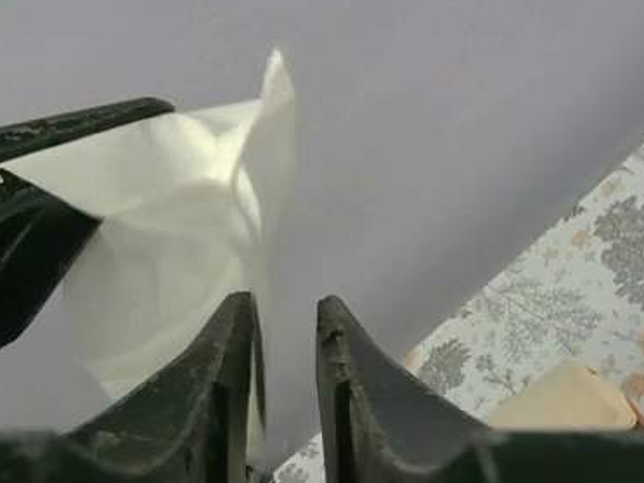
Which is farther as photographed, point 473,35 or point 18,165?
point 473,35

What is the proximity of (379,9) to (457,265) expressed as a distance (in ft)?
0.902

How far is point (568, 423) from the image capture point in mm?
368

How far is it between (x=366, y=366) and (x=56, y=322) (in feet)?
1.915

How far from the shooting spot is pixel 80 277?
17.1cm

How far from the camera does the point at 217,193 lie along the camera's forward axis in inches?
5.95

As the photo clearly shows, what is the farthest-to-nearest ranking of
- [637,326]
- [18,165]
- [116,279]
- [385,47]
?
[385,47] → [637,326] → [116,279] → [18,165]

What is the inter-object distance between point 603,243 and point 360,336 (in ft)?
1.742

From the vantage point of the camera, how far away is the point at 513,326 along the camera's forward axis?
60.5 cm

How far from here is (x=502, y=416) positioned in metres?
0.396

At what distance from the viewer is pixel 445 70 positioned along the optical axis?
2.068 ft

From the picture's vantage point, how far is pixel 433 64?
62.6 cm

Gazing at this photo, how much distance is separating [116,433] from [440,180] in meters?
0.618

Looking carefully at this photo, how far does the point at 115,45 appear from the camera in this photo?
0.544 m

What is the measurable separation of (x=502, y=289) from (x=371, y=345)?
552 millimetres

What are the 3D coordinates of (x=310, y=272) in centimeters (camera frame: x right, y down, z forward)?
(-1.2, 3.1, 67.5)

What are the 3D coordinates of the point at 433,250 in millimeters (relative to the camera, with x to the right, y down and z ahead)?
(114, 9, 702)

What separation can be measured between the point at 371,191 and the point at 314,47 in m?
0.149

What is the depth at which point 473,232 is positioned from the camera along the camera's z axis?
70.6 centimetres

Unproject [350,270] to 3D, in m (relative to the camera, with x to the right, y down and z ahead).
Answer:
(0.028, 0.029, 0.686)

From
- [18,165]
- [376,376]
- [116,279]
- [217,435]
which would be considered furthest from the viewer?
[116,279]

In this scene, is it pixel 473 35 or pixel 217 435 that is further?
pixel 473 35
